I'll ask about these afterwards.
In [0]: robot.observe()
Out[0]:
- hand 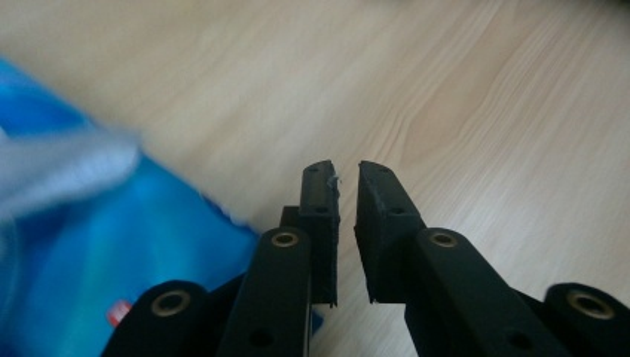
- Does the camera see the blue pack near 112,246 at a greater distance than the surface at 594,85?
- No.
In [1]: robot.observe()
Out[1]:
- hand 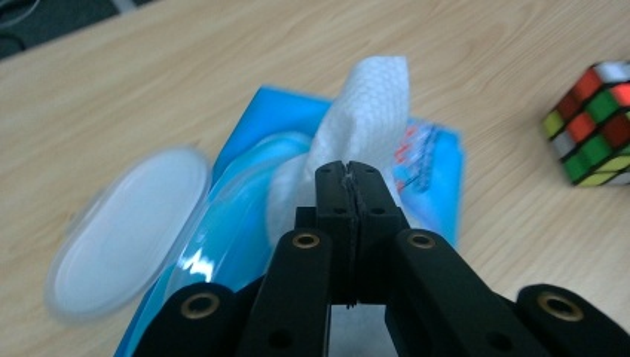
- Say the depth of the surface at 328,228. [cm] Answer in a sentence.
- The surface at 328,228 sits about 7.9 cm away.
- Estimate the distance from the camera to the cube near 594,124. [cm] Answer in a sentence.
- That's 19.2 cm.
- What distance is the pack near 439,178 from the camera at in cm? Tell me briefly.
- 15.0 cm.
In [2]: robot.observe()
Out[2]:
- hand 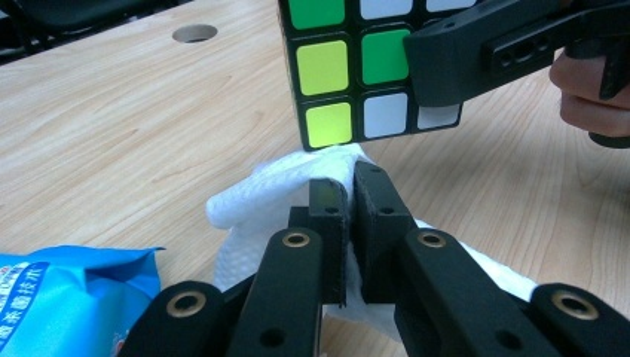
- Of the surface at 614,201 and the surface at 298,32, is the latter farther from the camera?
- No.
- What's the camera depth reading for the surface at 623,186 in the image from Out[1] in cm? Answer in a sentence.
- I'd say 21.2 cm.
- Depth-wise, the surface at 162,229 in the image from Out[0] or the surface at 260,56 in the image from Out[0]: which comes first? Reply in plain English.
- Looks like the surface at 162,229 in the image from Out[0].
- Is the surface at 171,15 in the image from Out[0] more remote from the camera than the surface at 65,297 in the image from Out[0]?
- Yes.
